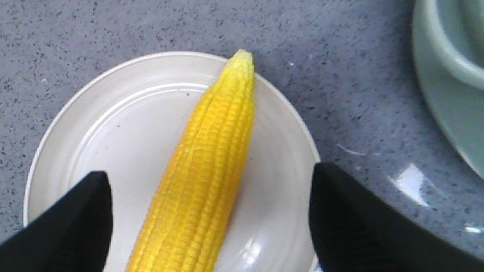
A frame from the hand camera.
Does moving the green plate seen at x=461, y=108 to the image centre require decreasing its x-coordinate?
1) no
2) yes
2) yes
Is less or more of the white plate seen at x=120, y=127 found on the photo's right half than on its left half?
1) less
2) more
1) less
